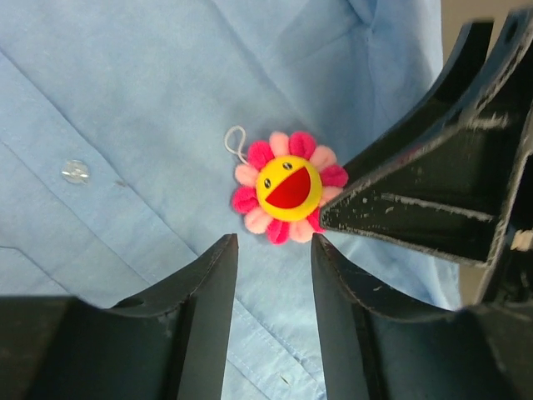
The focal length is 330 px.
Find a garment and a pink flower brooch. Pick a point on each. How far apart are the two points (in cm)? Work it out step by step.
Garment: at (132, 87), depth ~ 17.9 cm
Pink flower brooch: at (291, 175), depth ~ 19.9 cm
Gap across the image ~ 10.1 cm
Depth gap = 19.9 - 17.9 = 2.0 cm
Total distance = sqrt(gap across the image**2 + depth gap**2) = sqrt(10.1**2 + 2.0**2) = 10.3 cm
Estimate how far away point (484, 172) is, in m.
0.14
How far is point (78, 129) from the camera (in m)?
0.17
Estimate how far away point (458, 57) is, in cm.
16.9
